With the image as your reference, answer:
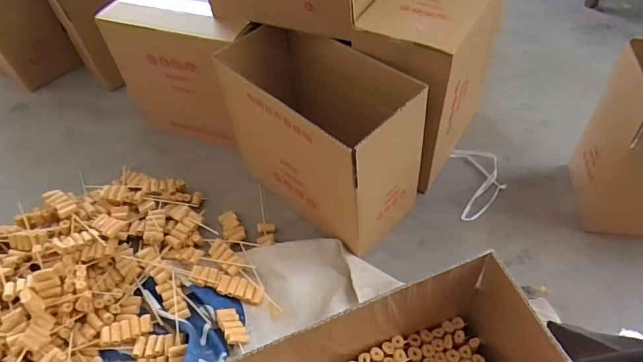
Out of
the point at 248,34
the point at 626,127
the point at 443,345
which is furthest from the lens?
the point at 248,34

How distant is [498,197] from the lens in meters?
0.973

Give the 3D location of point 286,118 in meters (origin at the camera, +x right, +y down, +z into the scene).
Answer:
(-0.059, -0.107, 0.767)

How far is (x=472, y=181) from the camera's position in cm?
98.6

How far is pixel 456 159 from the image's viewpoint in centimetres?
103.5

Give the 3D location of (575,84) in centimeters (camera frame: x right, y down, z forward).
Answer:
(63.4, -24.1, 111.9)

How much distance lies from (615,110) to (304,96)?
1.945 ft

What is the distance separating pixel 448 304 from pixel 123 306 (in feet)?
2.008

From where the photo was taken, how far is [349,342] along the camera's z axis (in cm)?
56.0

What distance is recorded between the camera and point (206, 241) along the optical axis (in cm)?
95.2

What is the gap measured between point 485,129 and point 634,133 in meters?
0.354

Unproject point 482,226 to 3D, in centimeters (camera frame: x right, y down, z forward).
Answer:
(33.0, 9.3, 92.2)

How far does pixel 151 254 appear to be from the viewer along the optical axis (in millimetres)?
913

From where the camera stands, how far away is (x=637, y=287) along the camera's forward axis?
849 mm

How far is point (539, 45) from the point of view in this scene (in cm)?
126.8

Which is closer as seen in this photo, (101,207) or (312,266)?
(312,266)

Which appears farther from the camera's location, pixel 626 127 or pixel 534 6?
pixel 534 6

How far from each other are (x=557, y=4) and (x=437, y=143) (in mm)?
816

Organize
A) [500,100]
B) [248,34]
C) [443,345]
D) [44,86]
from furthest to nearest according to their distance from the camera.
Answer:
[44,86] → [500,100] → [248,34] → [443,345]

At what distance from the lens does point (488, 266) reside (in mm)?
541

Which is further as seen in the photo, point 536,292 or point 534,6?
point 534,6

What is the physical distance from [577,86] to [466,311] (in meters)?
0.770

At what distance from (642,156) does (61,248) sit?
1063 millimetres
